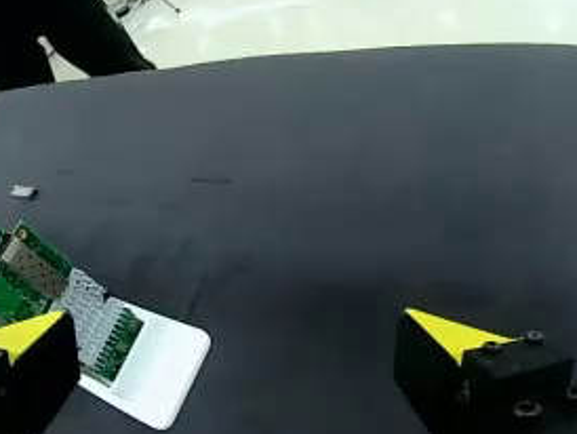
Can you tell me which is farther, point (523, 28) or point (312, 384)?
point (523, 28)

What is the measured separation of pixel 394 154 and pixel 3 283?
0.941 ft

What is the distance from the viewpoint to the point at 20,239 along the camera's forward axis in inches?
7.88

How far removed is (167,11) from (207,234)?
110.84 inches

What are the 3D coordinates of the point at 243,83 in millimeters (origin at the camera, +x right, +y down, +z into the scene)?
(-49, -146, 470)

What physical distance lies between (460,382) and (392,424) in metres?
0.177

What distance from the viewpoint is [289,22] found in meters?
2.048

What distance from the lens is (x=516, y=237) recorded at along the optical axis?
0.268 metres

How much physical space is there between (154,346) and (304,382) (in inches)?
4.61

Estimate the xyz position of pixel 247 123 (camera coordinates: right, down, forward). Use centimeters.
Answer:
(-4.0, -9.1, 42.8)

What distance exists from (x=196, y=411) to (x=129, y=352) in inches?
2.45

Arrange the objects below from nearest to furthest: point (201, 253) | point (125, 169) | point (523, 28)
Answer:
1. point (201, 253)
2. point (125, 169)
3. point (523, 28)

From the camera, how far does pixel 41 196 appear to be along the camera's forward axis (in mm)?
482

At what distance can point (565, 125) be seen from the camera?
0.297 m

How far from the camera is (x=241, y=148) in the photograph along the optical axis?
0.409 m

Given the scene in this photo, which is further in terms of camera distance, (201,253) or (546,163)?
(201,253)

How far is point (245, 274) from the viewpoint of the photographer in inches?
12.88

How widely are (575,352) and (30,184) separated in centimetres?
59.2

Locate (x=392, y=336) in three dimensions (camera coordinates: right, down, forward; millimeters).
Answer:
(65, 74, 265)

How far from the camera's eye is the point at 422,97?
1.203ft

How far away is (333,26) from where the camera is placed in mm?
1903

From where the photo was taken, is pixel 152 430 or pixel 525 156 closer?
pixel 152 430

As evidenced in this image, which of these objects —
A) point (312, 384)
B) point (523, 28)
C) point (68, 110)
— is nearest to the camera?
point (312, 384)
